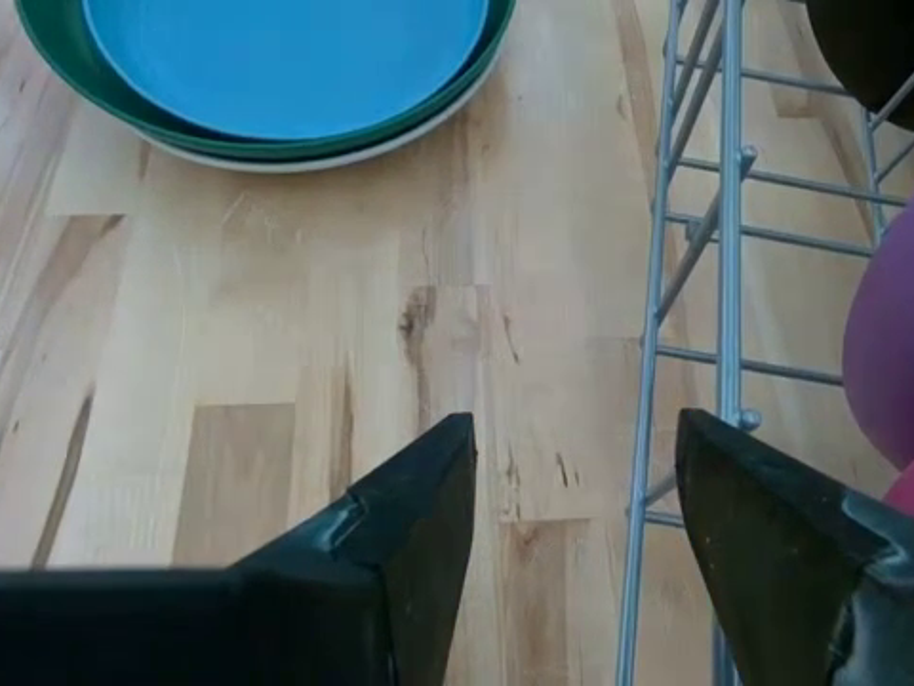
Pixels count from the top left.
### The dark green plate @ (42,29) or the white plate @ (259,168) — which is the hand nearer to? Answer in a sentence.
Closer one's the white plate.

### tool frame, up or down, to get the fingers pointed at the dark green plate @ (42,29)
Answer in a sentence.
Move the gripper up.

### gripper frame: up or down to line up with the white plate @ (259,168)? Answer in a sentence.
The gripper should go up.

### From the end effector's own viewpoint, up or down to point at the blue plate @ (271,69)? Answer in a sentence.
Camera frame says up.

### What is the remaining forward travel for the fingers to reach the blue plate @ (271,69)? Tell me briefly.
Close to 27.0 centimeters.

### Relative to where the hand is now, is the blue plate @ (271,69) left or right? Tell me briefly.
Left, judging by the image.

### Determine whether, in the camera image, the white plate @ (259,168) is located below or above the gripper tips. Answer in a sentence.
In the camera image, the white plate @ (259,168) is above the gripper tips.

